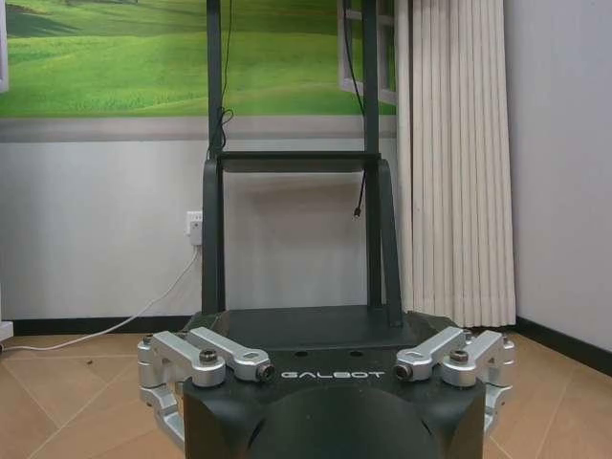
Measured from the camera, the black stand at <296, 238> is 1.38 metres away.
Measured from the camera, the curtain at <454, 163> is 1.27 metres away.
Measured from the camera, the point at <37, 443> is 0.68 metres away.
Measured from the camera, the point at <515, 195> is 1.28 metres away.
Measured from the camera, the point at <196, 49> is 1.35 metres away.
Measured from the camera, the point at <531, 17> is 1.18 metres away.
